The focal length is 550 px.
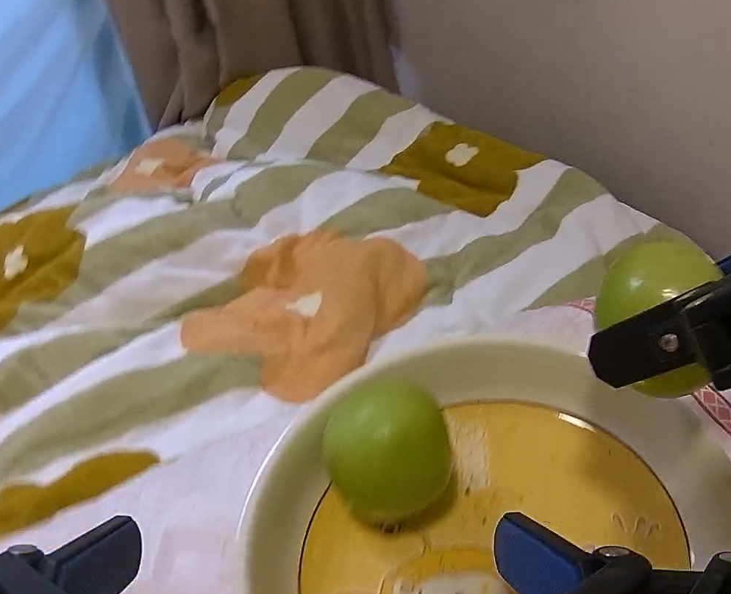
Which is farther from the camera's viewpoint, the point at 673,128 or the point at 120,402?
the point at 673,128

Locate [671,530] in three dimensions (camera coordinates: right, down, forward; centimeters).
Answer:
(13.2, 9.0, 18.9)

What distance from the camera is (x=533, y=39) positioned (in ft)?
3.08

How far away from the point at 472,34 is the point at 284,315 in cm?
81.4

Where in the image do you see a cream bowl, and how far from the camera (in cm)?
(716, 451), 18.7 cm

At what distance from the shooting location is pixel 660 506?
199 millimetres

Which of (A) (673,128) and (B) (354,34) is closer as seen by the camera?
(A) (673,128)

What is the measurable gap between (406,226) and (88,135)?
0.94 m

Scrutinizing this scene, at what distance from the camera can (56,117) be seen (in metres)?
1.13

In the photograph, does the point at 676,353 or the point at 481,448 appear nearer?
the point at 676,353

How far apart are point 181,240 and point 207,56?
53.2cm

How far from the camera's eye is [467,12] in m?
1.04

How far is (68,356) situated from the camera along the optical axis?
587 millimetres

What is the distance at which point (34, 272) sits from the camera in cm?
68.8

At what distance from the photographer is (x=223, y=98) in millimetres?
1055

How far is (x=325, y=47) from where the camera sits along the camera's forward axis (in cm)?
124.4

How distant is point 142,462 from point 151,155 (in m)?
0.71

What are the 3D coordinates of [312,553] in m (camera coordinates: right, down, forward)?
(-0.020, 0.101, 0.200)
